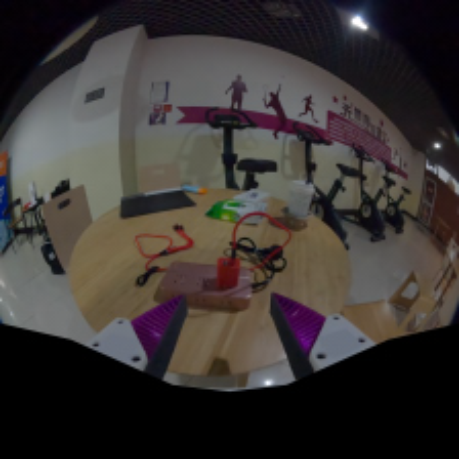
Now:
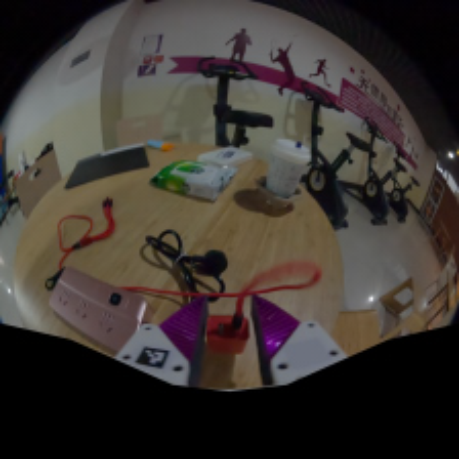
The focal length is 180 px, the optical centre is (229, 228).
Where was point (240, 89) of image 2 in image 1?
[242, 137]
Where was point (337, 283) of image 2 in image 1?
[346, 261]
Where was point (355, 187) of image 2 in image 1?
[351, 213]
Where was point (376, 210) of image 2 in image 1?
[373, 228]
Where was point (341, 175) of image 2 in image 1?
[336, 204]
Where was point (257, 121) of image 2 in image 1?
[264, 167]
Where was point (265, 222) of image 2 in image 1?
[293, 234]
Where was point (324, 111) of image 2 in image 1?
[315, 148]
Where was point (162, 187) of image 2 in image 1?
[218, 218]
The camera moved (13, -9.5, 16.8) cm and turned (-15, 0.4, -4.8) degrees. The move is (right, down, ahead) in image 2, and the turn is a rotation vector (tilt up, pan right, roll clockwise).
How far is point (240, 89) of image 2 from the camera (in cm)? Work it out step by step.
Same point in image 1: (242, 137)
Lens distortion: too large to triangulate
Depth ≈ 150.5 cm
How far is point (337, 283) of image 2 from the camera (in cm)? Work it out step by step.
Same point in image 1: (346, 261)
Lens distortion: too large to triangulate
Depth ≈ 27.3 cm
